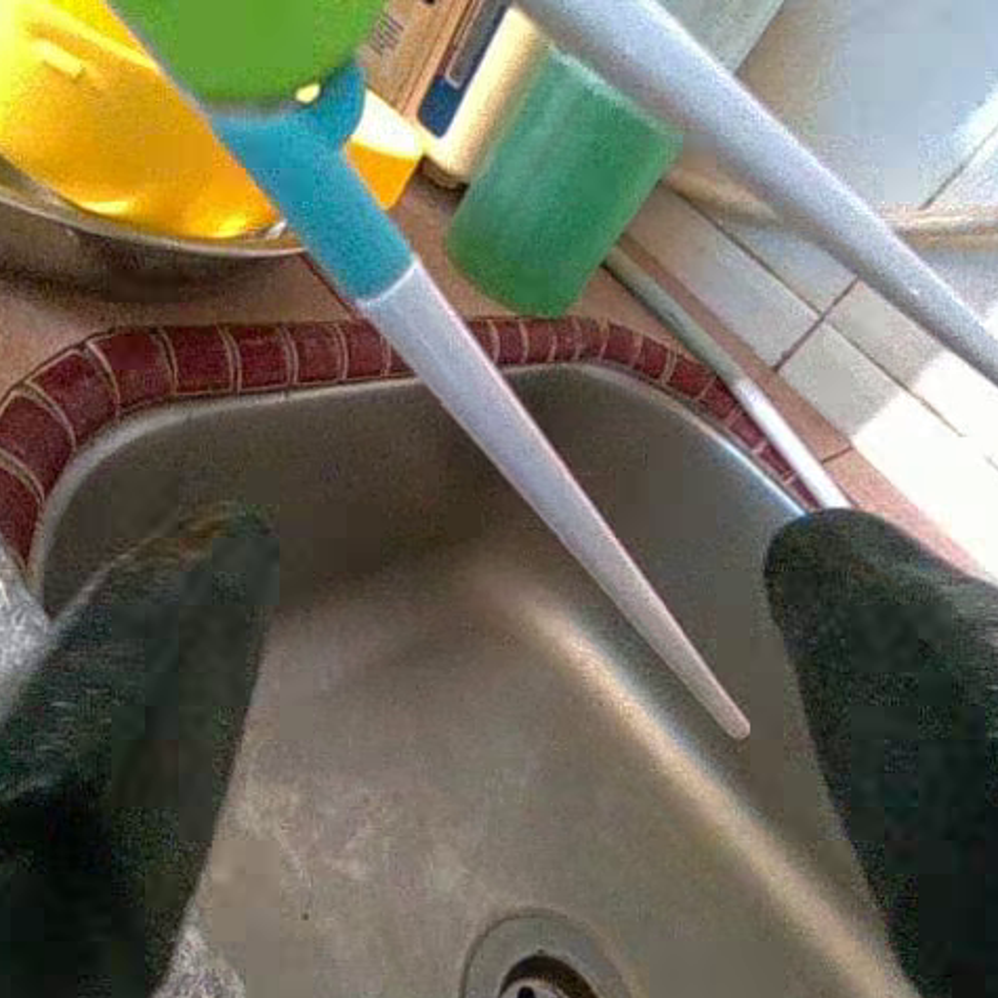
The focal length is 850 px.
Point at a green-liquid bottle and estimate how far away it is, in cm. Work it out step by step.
Location: (566, 177)
Edge pixels: (492, 150), (618, 237)
Size in the image = √((618 − 492)² + (237 − 150)²) = 153 px
Physical size ≈ 5.7 cm
Distance from the camera = focal length × physical size ÷ size in the image = 850 × 5.7 ÷ 153 = 31.7 cm
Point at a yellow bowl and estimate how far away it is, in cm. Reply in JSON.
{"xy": [49, 78], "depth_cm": 18.5}
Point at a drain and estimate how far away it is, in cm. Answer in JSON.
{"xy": [534, 961], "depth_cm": 32.0}
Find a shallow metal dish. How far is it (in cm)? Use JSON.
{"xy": [1, 221], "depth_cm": 18.2}
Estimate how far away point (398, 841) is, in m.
0.33
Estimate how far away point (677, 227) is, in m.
0.46
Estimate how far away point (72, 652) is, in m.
0.07
